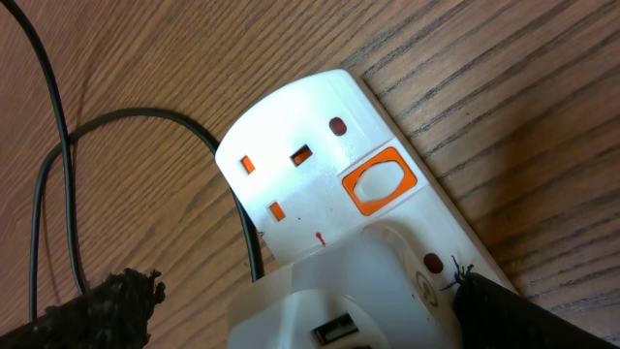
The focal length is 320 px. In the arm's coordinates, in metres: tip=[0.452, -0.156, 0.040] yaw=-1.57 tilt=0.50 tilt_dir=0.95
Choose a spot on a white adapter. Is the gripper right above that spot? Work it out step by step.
White adapter: at (329, 310)
Where the gripper would land: (306, 288)
Gap right in the image ~ 0.011 m
Gap up in the image ~ 0.002 m
Image right, in the arm's axes = (cos(yaw), sin(yaw)) = (cos(-1.57), sin(-1.57)) = (0.001, -1.000)
Image up, in the arm's axes = (-sin(yaw), cos(yaw)) = (1.000, 0.001)
Move = gap right * image right + gap up * image up = 0.011 * (0.001, -1.000) + 0.002 * (1.000, 0.001) = (0.002, -0.011) m
New position = tip + move = (0.452, -0.156) + (0.002, -0.011) = (0.454, -0.167) m
Length of the move = sqrt(0.002**2 + (-0.011)**2) = 0.011 m
Lined up (within 0.02 m)? 0.011 < 0.02, so yes
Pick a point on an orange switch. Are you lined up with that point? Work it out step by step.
Orange switch: at (378, 181)
Where the gripper would land: (306, 288)
Gap right in the image ~ 0.015 m
Gap up in the image ~ 0.031 m
Image right, in the arm's axes = (cos(yaw), sin(yaw)) = (cos(-1.57), sin(-1.57)) = (0.001, -1.000)
Image up, in the arm's axes = (-sin(yaw), cos(yaw)) = (1.000, 0.001)
Move = gap right * image right + gap up * image up = 0.015 * (0.001, -1.000) + 0.031 * (1.000, 0.001) = (0.031, -0.015) m
New position = tip + move = (0.452, -0.156) + (0.031, -0.015) = (0.483, -0.171) m
Length of the move = sqrt(0.031**2 + (-0.015)**2) = 0.034 m
Lined up (within 0.02 m)? 0.034 >= 0.02, so no
